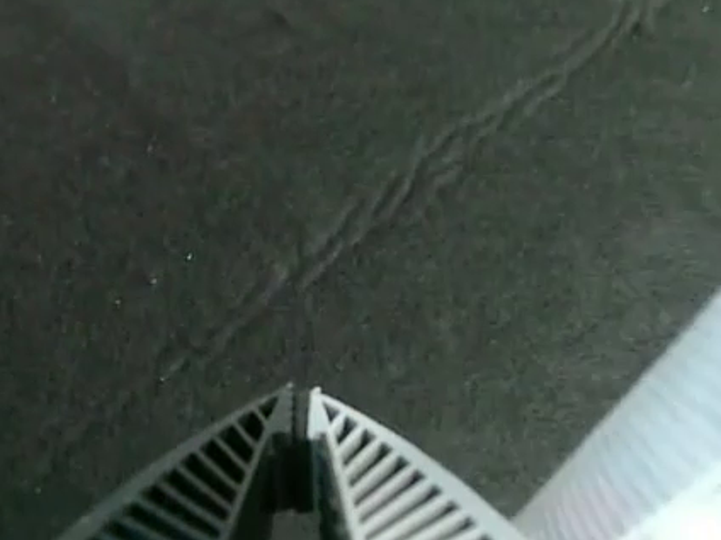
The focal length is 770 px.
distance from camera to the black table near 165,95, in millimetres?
271 millimetres

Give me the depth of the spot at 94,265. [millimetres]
236 millimetres

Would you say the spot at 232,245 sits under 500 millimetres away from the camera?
Yes

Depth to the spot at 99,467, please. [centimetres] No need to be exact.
21 centimetres

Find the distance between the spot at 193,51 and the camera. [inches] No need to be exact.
11 inches

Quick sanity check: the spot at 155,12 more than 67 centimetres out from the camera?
No

